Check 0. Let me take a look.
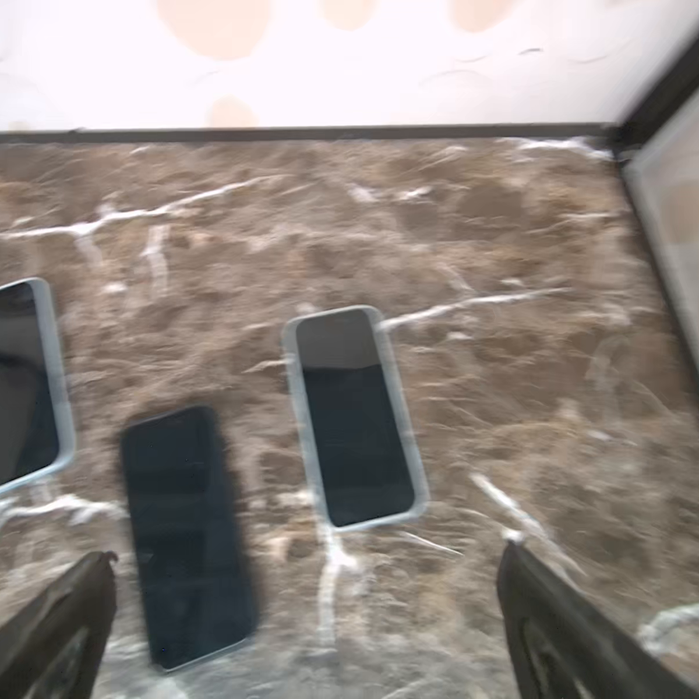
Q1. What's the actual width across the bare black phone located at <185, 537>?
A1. ~0.072 m

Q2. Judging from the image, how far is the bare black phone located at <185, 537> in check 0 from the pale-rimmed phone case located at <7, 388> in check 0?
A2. ~0.169 m

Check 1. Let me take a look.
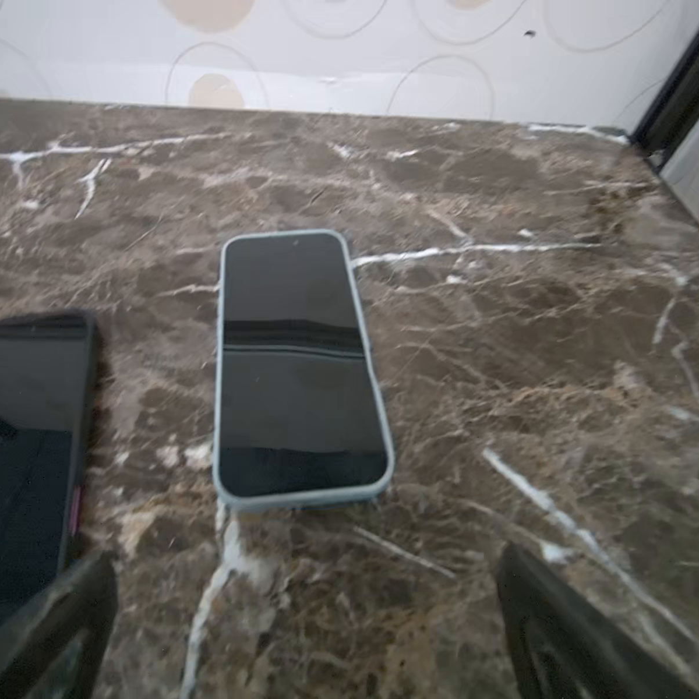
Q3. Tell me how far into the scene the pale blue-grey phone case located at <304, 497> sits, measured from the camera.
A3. ~0.151 m

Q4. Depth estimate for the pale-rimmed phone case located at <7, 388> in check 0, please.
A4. ~0.290 m

